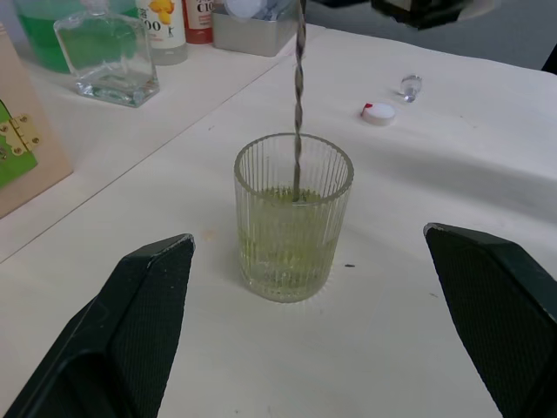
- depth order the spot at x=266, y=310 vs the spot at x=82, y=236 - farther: The spot at x=82, y=236.
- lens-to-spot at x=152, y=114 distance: 0.409 m.
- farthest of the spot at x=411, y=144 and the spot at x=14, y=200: The spot at x=411, y=144.
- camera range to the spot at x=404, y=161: 0.357 m.
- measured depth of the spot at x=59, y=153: 0.307 m.
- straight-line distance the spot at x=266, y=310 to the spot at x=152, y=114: 0.290 m.
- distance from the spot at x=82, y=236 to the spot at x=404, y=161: 0.308 m.
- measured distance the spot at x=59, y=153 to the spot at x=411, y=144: 0.352 m.
